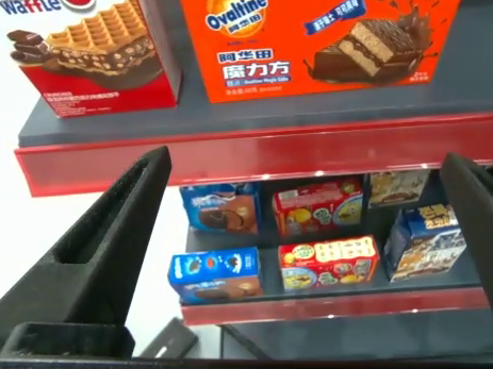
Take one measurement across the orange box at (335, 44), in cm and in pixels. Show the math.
True size ~ 17.2 cm
Endpoints: (194, 44), (443, 44)
Size in the image = 443 - 194 = 249 px
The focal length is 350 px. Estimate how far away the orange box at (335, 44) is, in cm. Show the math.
Depth = focal length * true size / size in the image = 350 * 17.2 / 249 = 24.2 cm
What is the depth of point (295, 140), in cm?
26.0
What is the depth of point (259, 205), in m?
0.607
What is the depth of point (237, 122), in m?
0.261
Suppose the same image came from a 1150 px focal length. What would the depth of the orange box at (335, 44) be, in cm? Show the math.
Depth = focal length * true size / size in the image = 1150 * 17.2 / 249 = 79.4 cm
